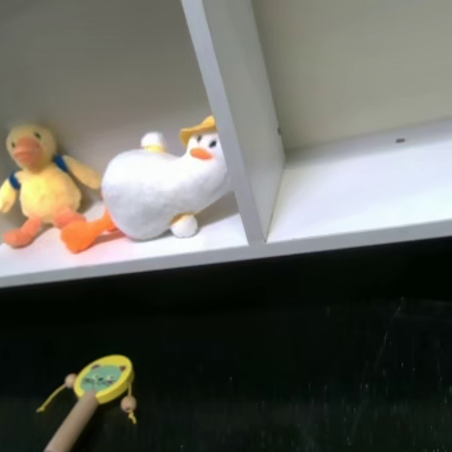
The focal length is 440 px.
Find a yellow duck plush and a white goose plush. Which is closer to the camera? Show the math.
Yellow duck plush: at (44, 186), depth ≈ 47.1 cm
White goose plush: at (163, 186), depth ≈ 34.5 cm
Comparison: 34.5 < 47.1
Answer: white goose plush
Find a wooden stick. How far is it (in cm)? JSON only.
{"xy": [88, 398], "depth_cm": 32.8}
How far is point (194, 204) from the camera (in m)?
0.352
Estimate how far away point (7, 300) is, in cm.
56.5
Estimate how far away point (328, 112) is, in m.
0.449
